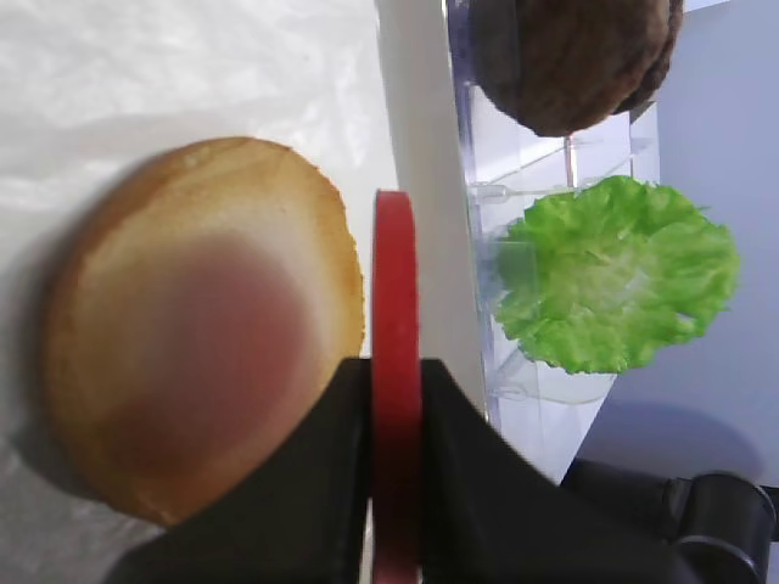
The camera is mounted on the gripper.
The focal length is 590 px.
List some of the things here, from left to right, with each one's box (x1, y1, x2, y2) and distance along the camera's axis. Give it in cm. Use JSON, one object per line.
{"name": "bread bun", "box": [44, 137, 364, 524], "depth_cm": 13.4}
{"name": "clear plastic container", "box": [444, 0, 651, 471], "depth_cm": 32.3}
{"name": "bread bun", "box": [470, 0, 671, 136], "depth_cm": 24.4}
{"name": "green lettuce", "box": [497, 176, 740, 372], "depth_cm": 28.9}

